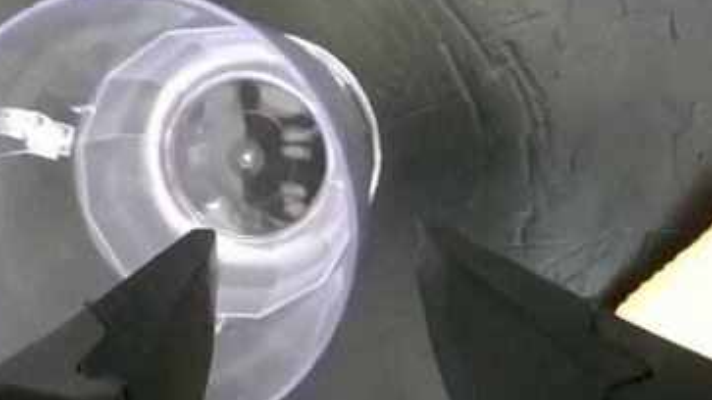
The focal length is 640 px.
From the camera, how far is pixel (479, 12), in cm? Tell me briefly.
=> Maybe 16.2 centimeters.
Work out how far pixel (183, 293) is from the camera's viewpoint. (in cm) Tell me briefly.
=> It's 7.7 centimeters away.
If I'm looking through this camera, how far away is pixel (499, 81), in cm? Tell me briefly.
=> Roughly 16.5 centimeters.
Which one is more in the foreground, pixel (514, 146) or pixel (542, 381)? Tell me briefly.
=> Looks like pixel (542, 381).
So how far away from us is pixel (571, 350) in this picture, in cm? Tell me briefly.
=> About 7.0 centimeters.
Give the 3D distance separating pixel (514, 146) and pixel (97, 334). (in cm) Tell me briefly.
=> Just about 12.6 centimeters.
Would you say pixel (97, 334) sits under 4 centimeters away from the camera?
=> no
